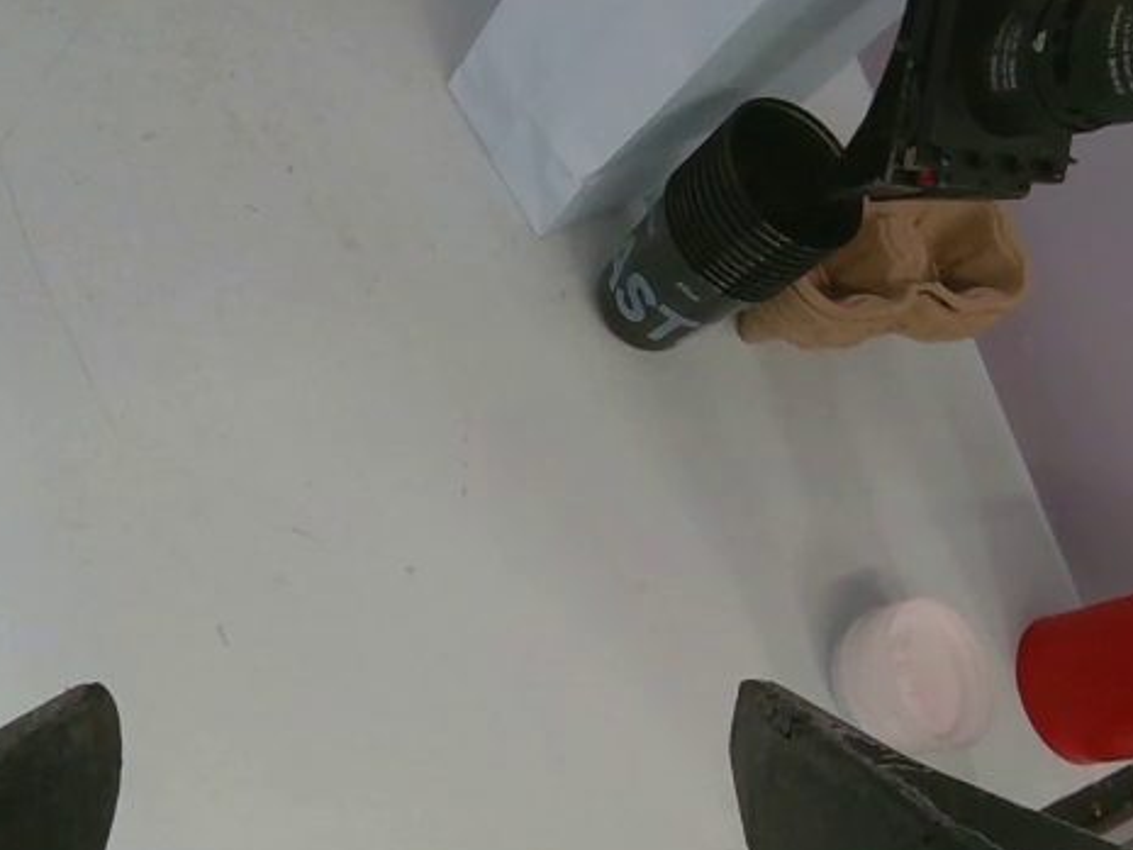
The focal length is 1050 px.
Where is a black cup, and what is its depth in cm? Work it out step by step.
Location: (749, 220)
Opposite edges: (626, 343), (832, 136)
Size in pixels = sqrt((832 - 626)^2 + (343 - 136)^2) = 292 px
Actual size: about 15.4 cm
Depth = focal length * actual size / size in pixels = 1050 * 15.4 / 292 = 55.4 cm
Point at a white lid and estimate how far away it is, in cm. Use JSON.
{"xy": [912, 678], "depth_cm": 62.1}
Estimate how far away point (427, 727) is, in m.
0.521
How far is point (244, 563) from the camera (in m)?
0.503
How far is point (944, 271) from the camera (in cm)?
73.1
